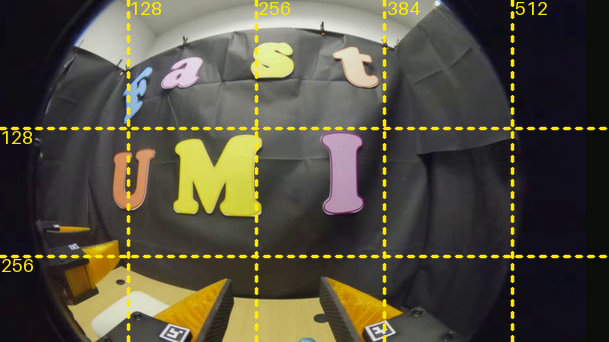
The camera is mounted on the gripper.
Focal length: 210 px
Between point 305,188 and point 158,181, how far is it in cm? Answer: 61.4
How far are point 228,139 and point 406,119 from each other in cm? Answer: 78.6
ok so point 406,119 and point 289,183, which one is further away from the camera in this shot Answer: point 406,119
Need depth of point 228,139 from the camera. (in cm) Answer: 77.9
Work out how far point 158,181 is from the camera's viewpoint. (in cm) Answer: 74.6
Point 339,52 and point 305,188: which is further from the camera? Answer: point 339,52
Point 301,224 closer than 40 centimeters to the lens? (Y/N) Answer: N
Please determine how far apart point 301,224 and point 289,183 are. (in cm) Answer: 17.6
